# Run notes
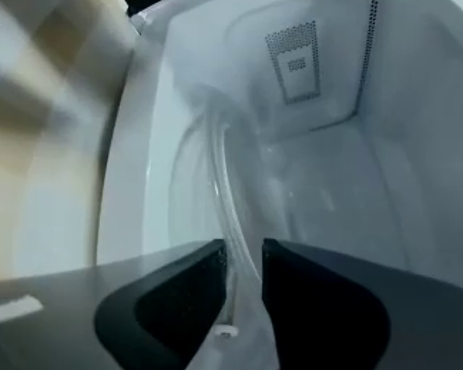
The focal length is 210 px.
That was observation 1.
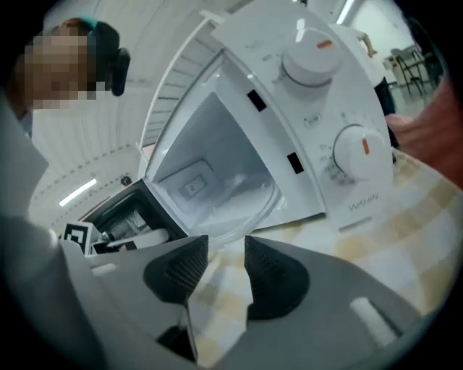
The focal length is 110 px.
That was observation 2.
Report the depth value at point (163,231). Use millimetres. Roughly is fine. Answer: I'd estimate 160 mm.
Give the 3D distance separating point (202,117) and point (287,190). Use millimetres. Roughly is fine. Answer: Looks like 158 mm.
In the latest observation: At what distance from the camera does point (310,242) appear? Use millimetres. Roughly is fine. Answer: About 115 mm from the camera.
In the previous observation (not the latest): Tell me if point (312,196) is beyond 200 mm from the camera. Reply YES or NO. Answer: YES.
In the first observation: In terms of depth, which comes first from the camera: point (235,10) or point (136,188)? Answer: I'd say point (136,188).
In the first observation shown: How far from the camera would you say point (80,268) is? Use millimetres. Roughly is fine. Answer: I'd say 104 mm.
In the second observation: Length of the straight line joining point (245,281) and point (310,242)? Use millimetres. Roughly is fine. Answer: 105 mm or so.
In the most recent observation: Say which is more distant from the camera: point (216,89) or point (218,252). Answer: Point (218,252) is deeper.
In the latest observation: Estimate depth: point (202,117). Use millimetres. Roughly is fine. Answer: Looks like 147 mm.
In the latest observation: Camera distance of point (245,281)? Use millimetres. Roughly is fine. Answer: Its depth is about 125 mm.
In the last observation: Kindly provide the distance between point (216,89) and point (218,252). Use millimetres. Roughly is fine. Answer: Around 282 mm, point to point.
